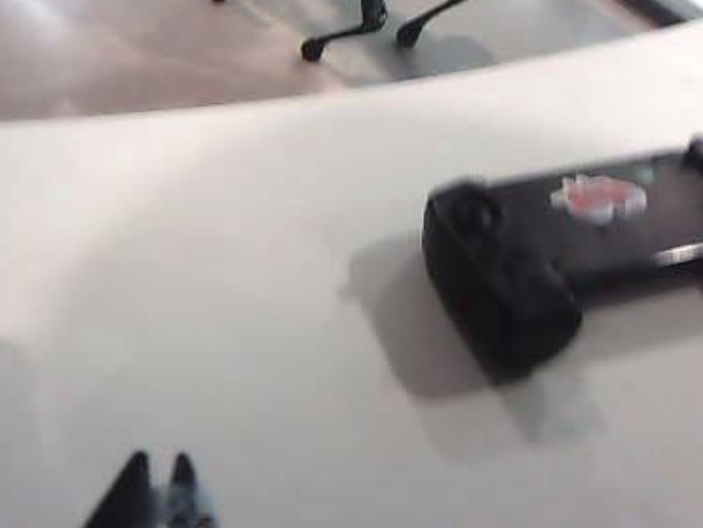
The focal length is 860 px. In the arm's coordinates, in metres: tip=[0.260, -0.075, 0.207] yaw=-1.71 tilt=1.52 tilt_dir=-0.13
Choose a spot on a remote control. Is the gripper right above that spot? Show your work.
Remote control: pixel (624, 253)
Where the gripper would land: below the image
Error right in the image ≈ 0.189 m
Error up in the image ≈ 0.281 m
Image right, in the arm's axes = (cos(yaw), sin(yaw)) = (cos(-1.71), sin(-1.71)) = (-0.139, -0.990)
Image up, in the arm's axes = (-sin(yaw), cos(yaw)) = (0.990, -0.139)
Move = error right · image right + error up · image up = 0.189 · (-0.139, -0.990) + 0.281 · (0.990, -0.139) = (0.252, -0.226) m
Target = tip + move = (0.260, -0.075) + (0.252, -0.226) = (0.512, -0.301) m
Distance to move = √(0.252² + (-0.226)²) = 0.338 m
Lined up (within 0.02 m)? 0.338 ≥ 0.02, so no
